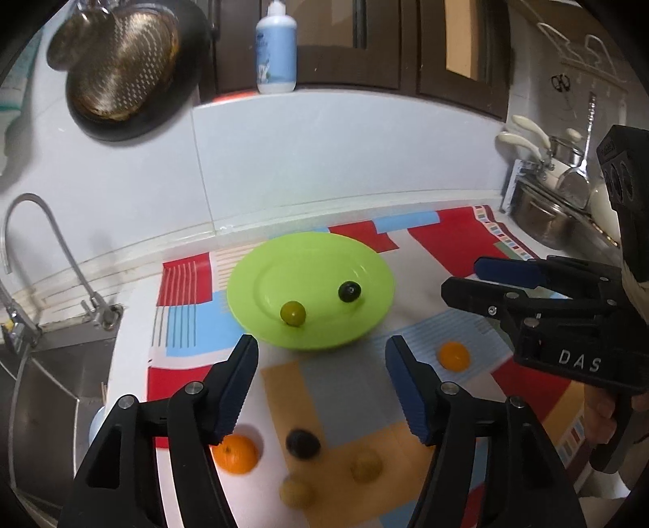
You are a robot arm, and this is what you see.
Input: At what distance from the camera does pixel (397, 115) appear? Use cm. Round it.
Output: 34 cm.
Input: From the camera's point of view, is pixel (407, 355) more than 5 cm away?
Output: Yep.
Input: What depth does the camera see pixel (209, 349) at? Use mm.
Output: 261 mm.
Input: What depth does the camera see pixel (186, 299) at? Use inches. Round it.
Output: 12 in.
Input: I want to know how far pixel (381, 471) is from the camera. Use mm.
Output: 163 mm.
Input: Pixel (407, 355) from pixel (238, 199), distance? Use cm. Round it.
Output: 35 cm.
